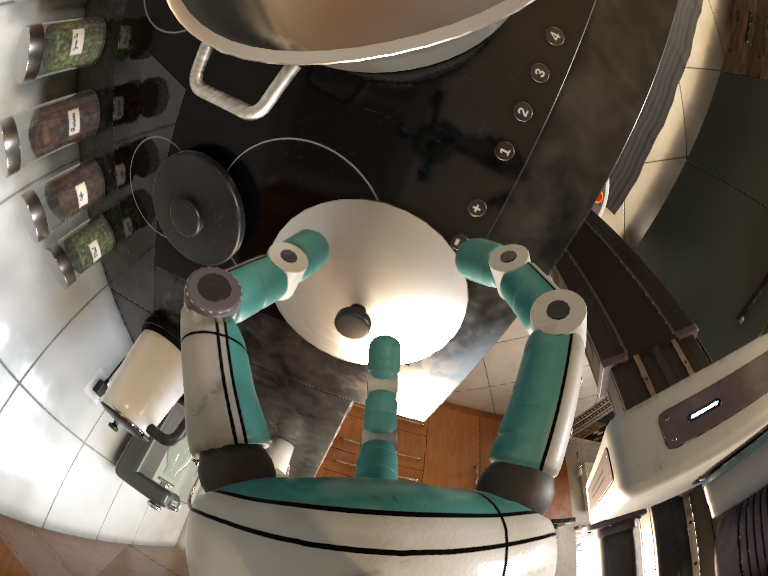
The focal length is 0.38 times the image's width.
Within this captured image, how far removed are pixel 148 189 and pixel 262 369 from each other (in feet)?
1.193

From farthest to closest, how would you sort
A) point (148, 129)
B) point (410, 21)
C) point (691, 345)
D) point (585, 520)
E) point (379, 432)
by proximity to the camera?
point (585, 520) → point (691, 345) → point (148, 129) → point (410, 21) → point (379, 432)

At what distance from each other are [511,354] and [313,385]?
57.49 inches

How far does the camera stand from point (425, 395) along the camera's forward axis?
17.92 inches

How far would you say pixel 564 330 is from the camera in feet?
0.189

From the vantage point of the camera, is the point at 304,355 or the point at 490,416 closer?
the point at 304,355

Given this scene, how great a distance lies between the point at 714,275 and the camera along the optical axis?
0.500m

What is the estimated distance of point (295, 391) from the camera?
520mm

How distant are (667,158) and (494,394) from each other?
1.805 meters

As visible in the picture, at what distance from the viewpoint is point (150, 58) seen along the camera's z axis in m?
0.188

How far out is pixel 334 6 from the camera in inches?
6.37

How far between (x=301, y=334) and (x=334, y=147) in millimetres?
255

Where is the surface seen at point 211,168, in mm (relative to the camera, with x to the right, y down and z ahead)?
(-176, -122, 247)

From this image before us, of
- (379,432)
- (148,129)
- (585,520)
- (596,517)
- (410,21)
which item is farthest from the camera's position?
(585,520)

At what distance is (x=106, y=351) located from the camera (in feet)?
1.589

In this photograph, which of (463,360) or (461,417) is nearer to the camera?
(463,360)

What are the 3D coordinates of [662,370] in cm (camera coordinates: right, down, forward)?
(44.0, 13.0, 30.1)

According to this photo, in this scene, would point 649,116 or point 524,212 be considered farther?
point 649,116

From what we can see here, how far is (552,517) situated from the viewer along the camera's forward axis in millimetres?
1344

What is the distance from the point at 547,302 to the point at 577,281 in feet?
2.021

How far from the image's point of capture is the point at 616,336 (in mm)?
398

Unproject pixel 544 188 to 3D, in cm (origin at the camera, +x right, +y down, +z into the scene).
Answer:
(15.2, -9.4, 23.8)

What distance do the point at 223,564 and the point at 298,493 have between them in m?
0.017
